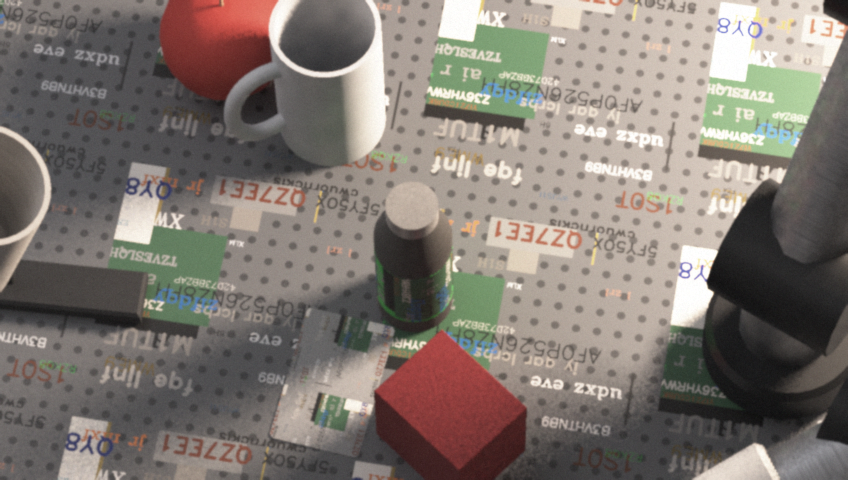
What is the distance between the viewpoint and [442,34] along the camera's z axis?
212.0 centimetres

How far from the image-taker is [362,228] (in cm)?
206.4

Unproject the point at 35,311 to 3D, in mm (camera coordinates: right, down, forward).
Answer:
(-231, 43, 2039)

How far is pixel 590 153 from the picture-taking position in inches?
82.03

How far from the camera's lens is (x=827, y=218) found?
1.87 meters

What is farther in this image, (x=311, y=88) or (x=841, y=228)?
(x=311, y=88)

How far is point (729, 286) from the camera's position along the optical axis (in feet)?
6.27

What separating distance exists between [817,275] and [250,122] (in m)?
0.40

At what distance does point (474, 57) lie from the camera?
211.3 cm

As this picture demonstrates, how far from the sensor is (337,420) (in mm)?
2010

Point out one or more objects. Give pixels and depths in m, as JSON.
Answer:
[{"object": "block", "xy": [450, 415], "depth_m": 1.940}, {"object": "mug", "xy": [319, 101], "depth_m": 2.006}]

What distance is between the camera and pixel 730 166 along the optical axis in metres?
2.08

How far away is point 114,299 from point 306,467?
154mm

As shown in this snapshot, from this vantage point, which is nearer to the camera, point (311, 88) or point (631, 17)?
point (311, 88)

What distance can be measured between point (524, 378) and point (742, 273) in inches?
7.07

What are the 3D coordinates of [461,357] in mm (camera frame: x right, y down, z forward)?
(21, 67, 1955)

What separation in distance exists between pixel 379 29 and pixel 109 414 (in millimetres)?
276
